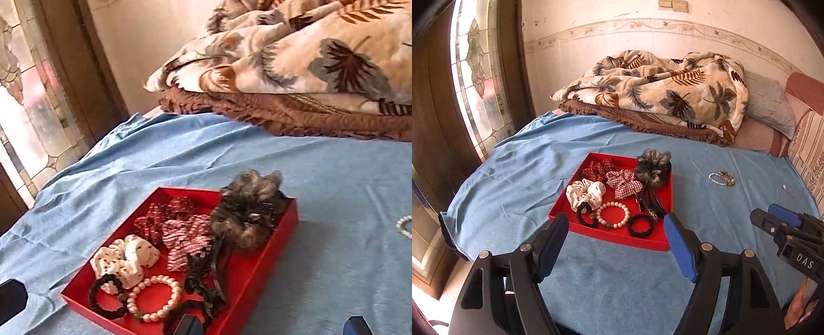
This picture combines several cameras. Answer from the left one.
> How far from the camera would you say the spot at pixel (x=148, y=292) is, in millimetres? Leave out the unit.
367
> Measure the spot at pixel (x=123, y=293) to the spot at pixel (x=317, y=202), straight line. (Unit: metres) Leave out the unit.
0.282
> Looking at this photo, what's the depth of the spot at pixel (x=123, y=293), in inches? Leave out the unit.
14.1
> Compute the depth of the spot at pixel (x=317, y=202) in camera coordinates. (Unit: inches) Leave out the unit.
16.6
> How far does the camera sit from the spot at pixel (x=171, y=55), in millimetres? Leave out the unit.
1222
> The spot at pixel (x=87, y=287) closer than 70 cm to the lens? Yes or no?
yes
